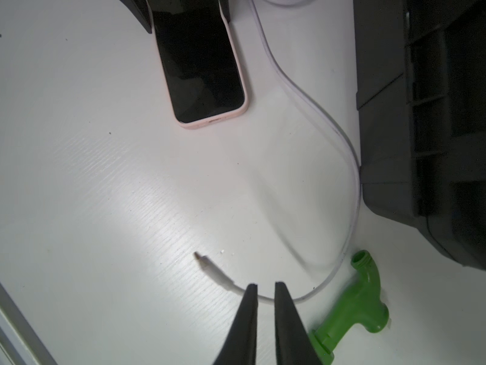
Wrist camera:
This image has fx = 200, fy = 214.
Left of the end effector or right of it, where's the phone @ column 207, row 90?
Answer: Left, I think.
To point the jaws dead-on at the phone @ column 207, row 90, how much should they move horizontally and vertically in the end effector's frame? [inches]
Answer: Shift 2.3 inches left and 2.8 inches up.
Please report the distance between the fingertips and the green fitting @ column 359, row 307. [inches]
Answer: Looks like 5.3 inches.
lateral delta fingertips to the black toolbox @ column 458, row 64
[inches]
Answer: I'd say 3.6 inches right.
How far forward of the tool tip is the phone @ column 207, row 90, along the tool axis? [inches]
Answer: Still 6.1 inches.
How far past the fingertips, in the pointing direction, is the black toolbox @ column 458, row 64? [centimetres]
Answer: 4.7 centimetres from the fingertips.
